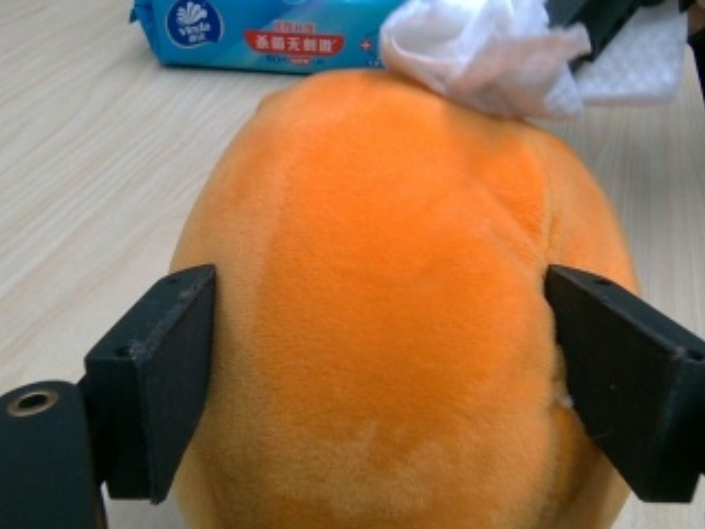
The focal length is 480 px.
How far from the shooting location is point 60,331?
180mm

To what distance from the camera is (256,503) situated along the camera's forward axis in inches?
2.91

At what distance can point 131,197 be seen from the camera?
0.232 metres

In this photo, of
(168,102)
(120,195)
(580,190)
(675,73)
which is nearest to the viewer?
(580,190)

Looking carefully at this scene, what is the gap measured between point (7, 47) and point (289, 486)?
15.33 inches

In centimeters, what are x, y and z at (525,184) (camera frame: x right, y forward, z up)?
(3.4, 9.6, 1.6)

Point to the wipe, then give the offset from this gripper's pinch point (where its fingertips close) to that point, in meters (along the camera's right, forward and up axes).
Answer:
(481, 51), offset (0.022, -0.010, 0.053)

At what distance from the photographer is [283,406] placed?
0.076 metres

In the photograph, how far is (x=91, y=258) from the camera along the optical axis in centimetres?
20.5

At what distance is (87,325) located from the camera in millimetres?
183

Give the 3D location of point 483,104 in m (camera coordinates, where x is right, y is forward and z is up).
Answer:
(0.028, 0.102, 0.034)

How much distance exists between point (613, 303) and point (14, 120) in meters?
0.319

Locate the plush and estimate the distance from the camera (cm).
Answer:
(388, 274), 8.2 cm

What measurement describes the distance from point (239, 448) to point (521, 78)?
0.313 feet

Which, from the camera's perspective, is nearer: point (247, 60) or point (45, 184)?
point (45, 184)

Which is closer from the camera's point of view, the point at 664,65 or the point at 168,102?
the point at 664,65

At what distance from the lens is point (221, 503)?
7.7cm

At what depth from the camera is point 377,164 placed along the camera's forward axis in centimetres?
8.7

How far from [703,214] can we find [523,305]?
8.70 inches
